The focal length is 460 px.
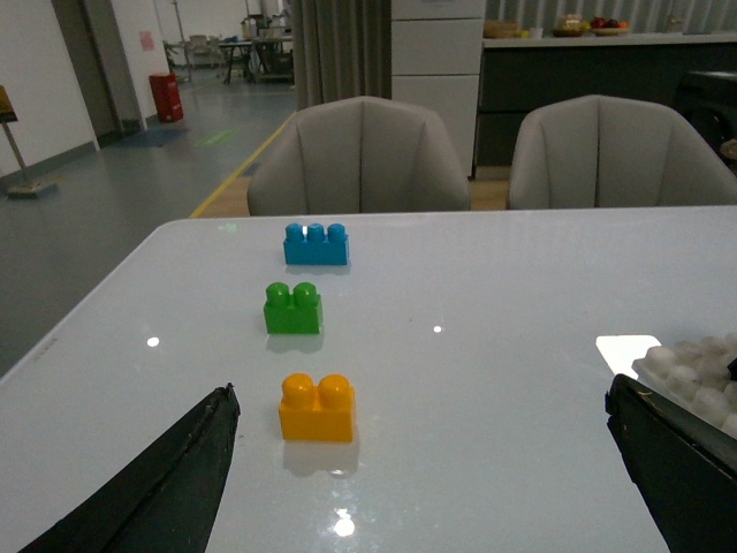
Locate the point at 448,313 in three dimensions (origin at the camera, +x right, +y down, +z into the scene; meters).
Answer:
(0.102, 0.039, 0.585)

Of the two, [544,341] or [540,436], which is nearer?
[540,436]

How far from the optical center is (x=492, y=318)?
0.574 meters

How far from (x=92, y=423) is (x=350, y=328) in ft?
0.938

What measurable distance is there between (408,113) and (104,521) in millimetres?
994

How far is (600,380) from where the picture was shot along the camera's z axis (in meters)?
0.468

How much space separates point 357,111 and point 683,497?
98.2cm

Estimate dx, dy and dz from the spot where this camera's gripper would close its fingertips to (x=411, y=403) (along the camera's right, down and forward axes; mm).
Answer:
(34, 97, 349)

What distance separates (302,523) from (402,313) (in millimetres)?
295

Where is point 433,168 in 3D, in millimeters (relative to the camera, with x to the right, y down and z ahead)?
(137, -240, 964)

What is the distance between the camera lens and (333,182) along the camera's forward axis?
1.008m

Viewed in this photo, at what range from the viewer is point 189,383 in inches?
19.22

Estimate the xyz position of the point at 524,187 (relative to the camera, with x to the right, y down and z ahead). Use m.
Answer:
(0.329, -0.202, 0.966)

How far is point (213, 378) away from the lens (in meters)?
0.493

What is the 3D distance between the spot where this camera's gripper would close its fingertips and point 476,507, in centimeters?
30.5

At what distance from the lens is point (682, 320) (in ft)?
1.815

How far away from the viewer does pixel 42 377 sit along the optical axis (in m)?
0.509

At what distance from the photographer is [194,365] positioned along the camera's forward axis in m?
0.513

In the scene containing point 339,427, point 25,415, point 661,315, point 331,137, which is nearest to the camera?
point 339,427

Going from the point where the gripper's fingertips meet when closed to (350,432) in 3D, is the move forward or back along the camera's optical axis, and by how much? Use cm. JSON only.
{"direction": "forward", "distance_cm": 30.3}

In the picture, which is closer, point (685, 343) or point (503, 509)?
point (503, 509)

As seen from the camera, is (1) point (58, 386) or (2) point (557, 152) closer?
(1) point (58, 386)

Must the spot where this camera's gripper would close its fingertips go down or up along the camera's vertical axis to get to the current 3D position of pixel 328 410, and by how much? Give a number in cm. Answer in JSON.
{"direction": "down", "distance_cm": 8.7}

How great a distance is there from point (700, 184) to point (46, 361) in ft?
3.868

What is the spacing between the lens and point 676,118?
0.983 m

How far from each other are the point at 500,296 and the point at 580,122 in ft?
1.937

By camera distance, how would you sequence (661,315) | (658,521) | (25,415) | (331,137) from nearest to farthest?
(658,521) < (25,415) < (661,315) < (331,137)
